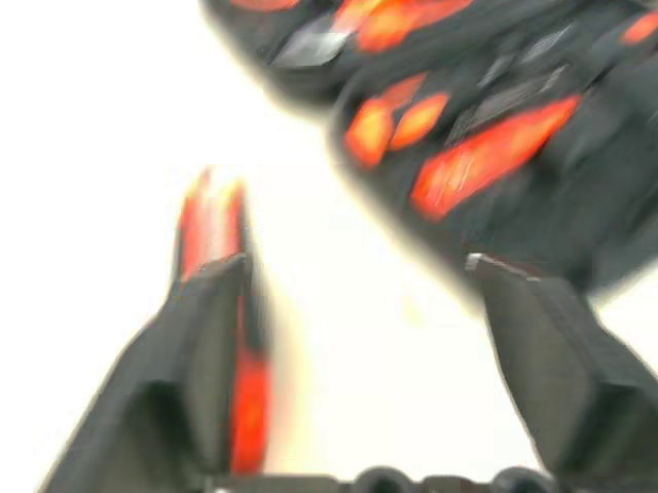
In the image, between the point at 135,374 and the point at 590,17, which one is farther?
the point at 590,17

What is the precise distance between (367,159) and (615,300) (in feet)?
0.393

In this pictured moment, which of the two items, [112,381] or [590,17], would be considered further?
[590,17]

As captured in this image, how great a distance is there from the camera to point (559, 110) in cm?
20.4

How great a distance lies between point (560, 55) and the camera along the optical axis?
0.232 metres

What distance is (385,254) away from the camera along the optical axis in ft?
0.553

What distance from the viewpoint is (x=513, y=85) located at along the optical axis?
214 millimetres

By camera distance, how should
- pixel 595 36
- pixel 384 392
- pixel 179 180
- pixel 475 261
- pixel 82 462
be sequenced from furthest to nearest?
pixel 595 36, pixel 179 180, pixel 384 392, pixel 475 261, pixel 82 462

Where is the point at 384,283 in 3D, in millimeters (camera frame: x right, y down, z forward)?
(22, 14, 161)

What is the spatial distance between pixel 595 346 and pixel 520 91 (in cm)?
18.7

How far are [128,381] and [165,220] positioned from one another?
0.119 metres

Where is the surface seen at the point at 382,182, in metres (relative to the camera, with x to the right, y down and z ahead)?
(0.022, -0.027, 0.170)

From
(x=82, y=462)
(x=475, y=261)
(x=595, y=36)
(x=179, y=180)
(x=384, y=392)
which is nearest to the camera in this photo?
(x=82, y=462)

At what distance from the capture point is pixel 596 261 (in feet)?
0.513

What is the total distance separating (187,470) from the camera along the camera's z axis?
0.068 m

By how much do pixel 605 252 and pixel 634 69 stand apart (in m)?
0.139

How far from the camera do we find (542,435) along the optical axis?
2.80 inches

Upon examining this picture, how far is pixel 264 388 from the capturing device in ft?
0.430

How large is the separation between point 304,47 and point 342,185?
0.272 ft

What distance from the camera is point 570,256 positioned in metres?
0.170

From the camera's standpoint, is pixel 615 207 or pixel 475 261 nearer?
pixel 475 261

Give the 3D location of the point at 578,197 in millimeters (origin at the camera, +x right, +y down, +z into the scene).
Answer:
(120, -24, 193)

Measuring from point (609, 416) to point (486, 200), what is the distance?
12.1cm
